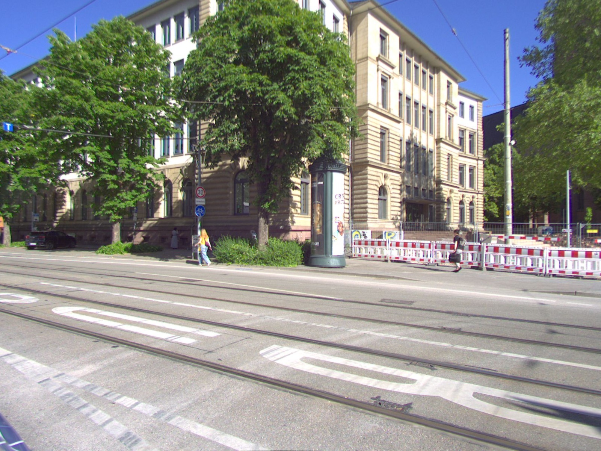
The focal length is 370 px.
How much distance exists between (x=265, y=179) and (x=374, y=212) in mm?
15197

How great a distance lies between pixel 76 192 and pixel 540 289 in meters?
38.9

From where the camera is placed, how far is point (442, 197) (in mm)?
41573

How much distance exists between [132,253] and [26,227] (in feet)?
87.9

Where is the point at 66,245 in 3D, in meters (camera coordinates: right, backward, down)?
(-20.03, -31.19, 1.63)

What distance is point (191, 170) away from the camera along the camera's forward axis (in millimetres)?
28124

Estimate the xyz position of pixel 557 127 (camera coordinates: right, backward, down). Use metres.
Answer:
(15.70, -23.65, -5.78)

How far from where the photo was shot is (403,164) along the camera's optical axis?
36116mm

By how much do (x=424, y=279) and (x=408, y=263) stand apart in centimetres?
567

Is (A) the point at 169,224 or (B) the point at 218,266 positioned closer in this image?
(B) the point at 218,266

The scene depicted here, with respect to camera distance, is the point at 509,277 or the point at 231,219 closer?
the point at 509,277

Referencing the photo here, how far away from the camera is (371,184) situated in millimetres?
30623

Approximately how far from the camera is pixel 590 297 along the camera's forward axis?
9716 millimetres

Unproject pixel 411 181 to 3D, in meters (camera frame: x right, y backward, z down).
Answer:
(10.88, -37.36, -4.21)

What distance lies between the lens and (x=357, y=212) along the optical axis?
30.6m

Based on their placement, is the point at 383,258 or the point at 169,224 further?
the point at 169,224

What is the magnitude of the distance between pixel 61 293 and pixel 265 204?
31.8 ft

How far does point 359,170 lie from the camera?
30.7 m

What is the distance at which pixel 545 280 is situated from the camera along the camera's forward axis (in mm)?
13087

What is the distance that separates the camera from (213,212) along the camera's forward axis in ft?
86.8

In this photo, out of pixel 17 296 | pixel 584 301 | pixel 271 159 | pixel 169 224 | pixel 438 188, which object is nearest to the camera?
pixel 17 296

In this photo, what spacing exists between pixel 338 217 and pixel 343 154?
2.57 meters

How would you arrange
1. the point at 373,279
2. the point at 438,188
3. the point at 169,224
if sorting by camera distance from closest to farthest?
the point at 373,279
the point at 169,224
the point at 438,188
